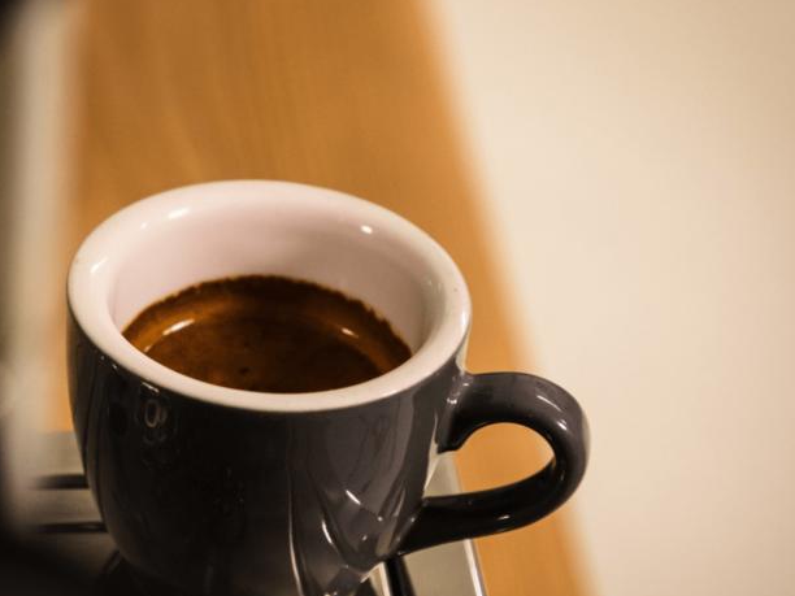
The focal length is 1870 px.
<question>Based on this photo, what's the distance between the spot at (200, 536) and the dark ceramic cup located at (286, 453)?</question>
<answer>about 2.4 cm</answer>
<question>Based on this photo, what's the distance between the spot at (177, 421) and the spot at (277, 549)?</question>
<answer>about 3.0 cm</answer>
<question>Checking: how far is the dark ceramic cup located at (286, 453) from my camera right now?</question>
<answer>about 27.9 cm</answer>
<question>Depth of the spot at (277, 549) from the viewer?</question>
<answer>about 29.3 cm</answer>
<question>the camera and the spot at (200, 536) more than 63 cm apart?</question>
<answer>nope</answer>
<question>how far away is the spot at (177, 421) from the camera in this shot</question>
<answer>about 27.8 cm</answer>
<question>Say the depth of the spot at (194, 414).</question>
<answer>about 27.6 cm</answer>
